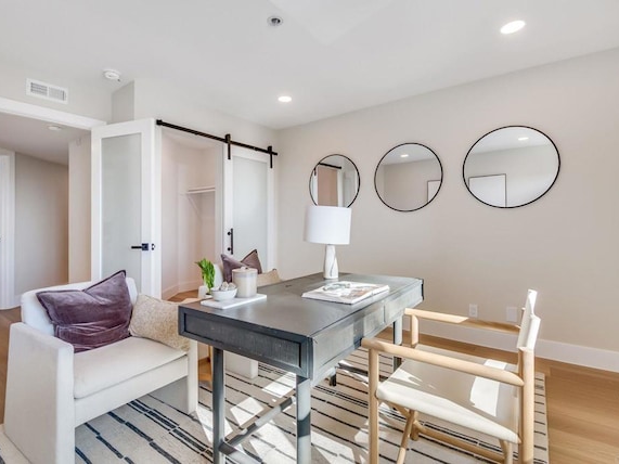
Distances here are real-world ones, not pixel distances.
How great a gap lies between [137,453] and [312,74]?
2976 millimetres

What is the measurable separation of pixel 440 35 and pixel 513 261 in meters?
1.98

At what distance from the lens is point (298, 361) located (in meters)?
1.07

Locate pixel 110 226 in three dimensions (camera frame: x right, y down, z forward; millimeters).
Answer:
(-1965, -59, 3128)

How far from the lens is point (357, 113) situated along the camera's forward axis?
382 cm

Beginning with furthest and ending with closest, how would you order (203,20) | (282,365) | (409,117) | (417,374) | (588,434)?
(409,117), (203,20), (588,434), (417,374), (282,365)

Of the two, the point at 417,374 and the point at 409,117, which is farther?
the point at 409,117

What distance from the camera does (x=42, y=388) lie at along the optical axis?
1.41 m

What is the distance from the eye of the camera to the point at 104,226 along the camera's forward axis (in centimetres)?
313

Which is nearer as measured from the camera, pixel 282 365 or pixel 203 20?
pixel 282 365

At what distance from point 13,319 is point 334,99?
176 inches

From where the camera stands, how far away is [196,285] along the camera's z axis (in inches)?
220

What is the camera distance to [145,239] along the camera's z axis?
9.74 ft

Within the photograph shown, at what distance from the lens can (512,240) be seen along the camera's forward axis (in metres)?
2.93

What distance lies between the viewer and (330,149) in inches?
160

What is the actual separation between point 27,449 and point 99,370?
1.62 ft

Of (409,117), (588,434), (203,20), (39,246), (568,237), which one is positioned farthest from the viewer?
(39,246)

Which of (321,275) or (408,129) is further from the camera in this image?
(408,129)

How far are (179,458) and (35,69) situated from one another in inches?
130

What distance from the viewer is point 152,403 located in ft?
6.49

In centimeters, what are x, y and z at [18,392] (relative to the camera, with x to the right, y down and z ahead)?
(-144, 80, 156)

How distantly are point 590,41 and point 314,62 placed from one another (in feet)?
6.70

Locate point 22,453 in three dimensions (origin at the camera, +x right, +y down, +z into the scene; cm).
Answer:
(-139, 108, 153)
